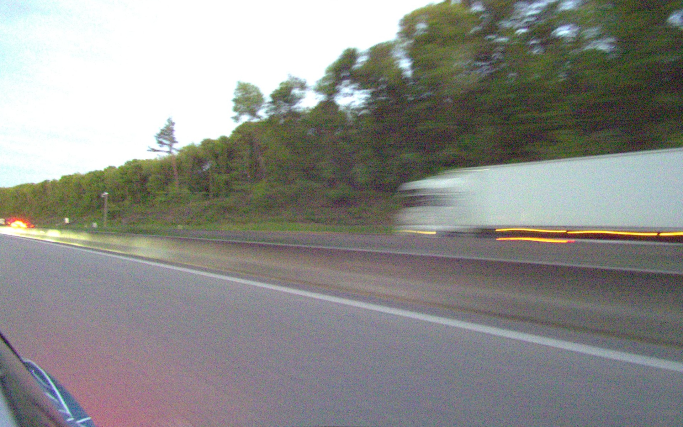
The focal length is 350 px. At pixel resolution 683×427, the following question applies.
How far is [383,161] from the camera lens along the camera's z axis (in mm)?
47511

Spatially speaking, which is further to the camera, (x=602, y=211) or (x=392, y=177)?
(x=392, y=177)

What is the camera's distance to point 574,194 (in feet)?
46.8

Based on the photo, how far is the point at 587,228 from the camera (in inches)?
547

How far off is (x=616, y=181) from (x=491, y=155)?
2220 cm

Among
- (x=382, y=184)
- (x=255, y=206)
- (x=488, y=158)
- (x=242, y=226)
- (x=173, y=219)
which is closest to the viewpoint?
(x=488, y=158)

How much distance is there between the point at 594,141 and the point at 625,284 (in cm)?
3356

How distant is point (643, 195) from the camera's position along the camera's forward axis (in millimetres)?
12892

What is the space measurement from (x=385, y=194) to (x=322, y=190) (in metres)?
8.37

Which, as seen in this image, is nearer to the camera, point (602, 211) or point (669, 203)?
point (669, 203)

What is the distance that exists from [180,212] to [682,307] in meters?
77.8

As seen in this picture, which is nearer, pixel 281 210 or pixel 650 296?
pixel 650 296

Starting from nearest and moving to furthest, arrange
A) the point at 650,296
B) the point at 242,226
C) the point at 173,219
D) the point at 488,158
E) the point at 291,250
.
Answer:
the point at 650,296 → the point at 291,250 → the point at 488,158 → the point at 242,226 → the point at 173,219

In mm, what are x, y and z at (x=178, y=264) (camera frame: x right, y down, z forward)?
(-5225, 1676, 11713)

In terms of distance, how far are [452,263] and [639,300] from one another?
233cm

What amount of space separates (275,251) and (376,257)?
303 cm

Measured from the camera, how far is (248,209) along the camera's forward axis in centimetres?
5521

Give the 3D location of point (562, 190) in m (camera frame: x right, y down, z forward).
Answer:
(9.26, -0.86, 14.55)

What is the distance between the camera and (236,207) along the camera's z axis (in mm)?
60451

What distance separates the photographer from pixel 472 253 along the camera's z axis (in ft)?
25.0

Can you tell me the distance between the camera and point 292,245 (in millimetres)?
9860

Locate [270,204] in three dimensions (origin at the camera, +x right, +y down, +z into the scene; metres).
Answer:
(-9.50, -1.19, 51.71)

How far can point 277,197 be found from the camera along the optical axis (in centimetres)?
5065
